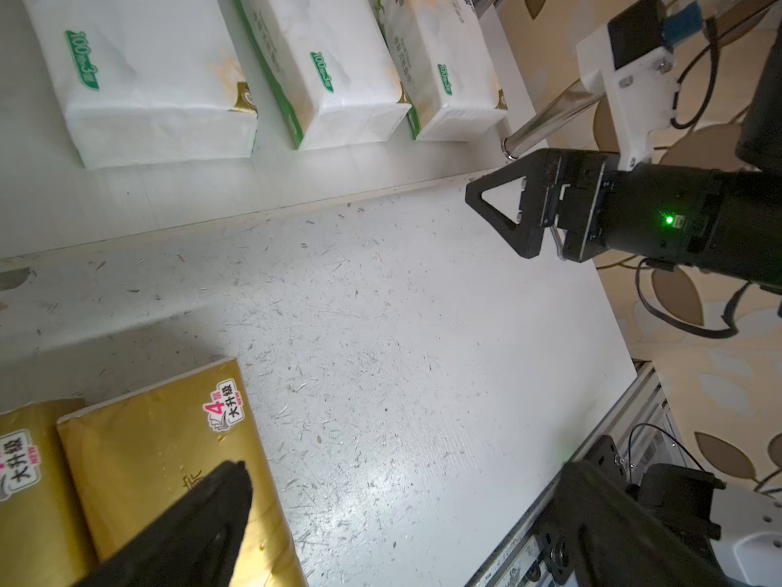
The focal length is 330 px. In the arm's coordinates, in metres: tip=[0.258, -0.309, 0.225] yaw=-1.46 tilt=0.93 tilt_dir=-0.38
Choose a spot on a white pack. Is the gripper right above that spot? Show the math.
White pack: pixel (144, 68)
Where the gripper would land: (267, 433)
Error right in the picture: about -0.101 m
Error up in the picture: about 0.169 m
Picture right, in the arm's axes = (cos(yaw), sin(yaw)) = (cos(-1.46), sin(-1.46)) = (0.111, -0.994)
Picture up, in the arm's axes = (-sin(yaw), cos(yaw)) = (0.994, 0.111)
Move = error right * picture right + error up * picture up = -0.101 * (0.111, -0.994) + 0.169 * (0.994, 0.111) = (0.157, 0.119) m
Target = tip + move = (0.258, -0.309) + (0.157, 0.119) = (0.415, -0.190) m
Distance to move = sqrt(0.157^2 + 0.119^2) = 0.197 m
Lined up (within 0.02 m)? 0.197 >= 0.02, so no
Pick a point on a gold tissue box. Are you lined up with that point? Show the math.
Gold tissue box: pixel (144, 443)
Where the gripper would land: (267, 433)
Error right in the picture: about -0.074 m
Error up in the picture: about 0.002 m
Picture right, in the arm's axes = (cos(yaw), sin(yaw)) = (cos(-1.46), sin(-1.46)) = (0.111, -0.994)
Picture up, in the arm's axes = (-sin(yaw), cos(yaw)) = (0.994, 0.111)
Move = error right * picture right + error up * picture up = -0.074 * (0.111, -0.994) + 0.002 * (0.994, 0.111) = (-0.006, 0.074) m
Target = tip + move = (0.258, -0.309) + (-0.006, 0.074) = (0.252, -0.235) m
Distance to move = sqrt((-0.006)^2 + 0.074^2) = 0.074 m
Lined up (within 0.02 m)? 0.074 >= 0.02, so no
